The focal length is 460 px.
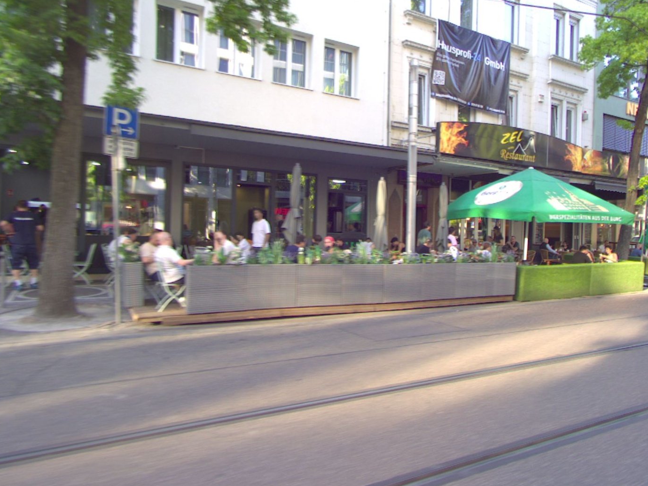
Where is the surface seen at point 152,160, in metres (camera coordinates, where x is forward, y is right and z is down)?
(12.36, -4.52, -2.08)

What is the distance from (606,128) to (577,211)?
1267 centimetres

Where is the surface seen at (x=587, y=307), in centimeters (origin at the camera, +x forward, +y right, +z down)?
(945, 550, 130)

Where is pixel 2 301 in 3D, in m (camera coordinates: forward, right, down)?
(8.25, -5.54, 0.96)

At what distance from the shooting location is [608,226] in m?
22.3

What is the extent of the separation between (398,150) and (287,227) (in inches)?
208

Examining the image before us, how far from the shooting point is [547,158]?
16.1m

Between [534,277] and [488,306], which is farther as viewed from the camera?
[534,277]

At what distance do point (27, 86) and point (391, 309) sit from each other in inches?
274

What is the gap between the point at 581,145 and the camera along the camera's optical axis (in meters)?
20.6

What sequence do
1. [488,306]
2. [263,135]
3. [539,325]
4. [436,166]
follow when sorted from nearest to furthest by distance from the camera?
[539,325] < [488,306] < [263,135] < [436,166]

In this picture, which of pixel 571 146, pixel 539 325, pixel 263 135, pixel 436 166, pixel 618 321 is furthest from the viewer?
pixel 571 146

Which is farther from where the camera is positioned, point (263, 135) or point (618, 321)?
point (263, 135)

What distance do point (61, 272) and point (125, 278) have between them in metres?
0.96

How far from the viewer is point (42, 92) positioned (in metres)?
7.47

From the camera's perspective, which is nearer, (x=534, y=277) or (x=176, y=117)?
(x=176, y=117)

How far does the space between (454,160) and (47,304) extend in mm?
11220

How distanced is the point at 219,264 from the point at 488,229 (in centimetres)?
1385

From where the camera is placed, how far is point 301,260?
851cm

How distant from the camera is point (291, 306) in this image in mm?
8439

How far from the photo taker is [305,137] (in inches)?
457

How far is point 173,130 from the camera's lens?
1094 centimetres

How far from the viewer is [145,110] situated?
32.0 feet
